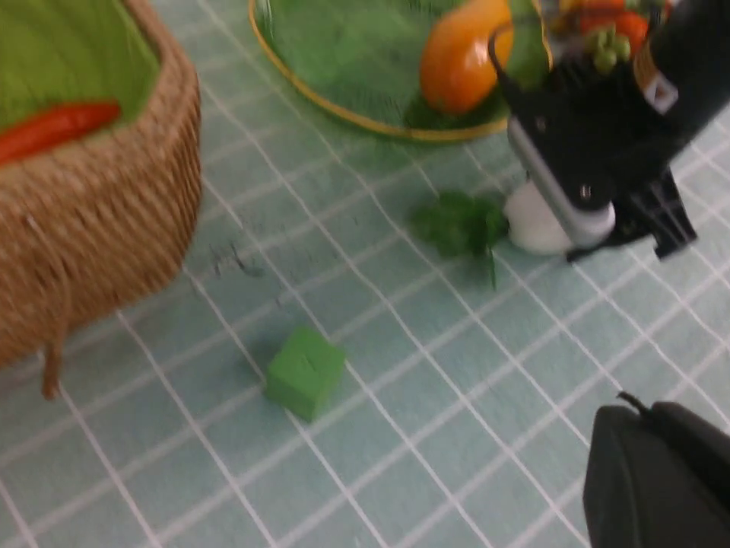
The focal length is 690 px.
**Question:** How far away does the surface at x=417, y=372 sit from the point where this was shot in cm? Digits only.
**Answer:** 43.5

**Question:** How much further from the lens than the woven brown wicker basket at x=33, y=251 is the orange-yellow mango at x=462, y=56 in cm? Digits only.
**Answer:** 18.2

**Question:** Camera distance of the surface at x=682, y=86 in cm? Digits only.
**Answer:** 37.2

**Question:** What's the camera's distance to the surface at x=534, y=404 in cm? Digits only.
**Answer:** 43.8

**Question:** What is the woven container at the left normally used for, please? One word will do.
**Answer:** Storage

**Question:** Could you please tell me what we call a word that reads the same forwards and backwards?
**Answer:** A palindrome

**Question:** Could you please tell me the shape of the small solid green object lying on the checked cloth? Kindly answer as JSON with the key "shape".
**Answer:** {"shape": "cube"}

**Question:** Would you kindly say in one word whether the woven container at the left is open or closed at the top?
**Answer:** Open

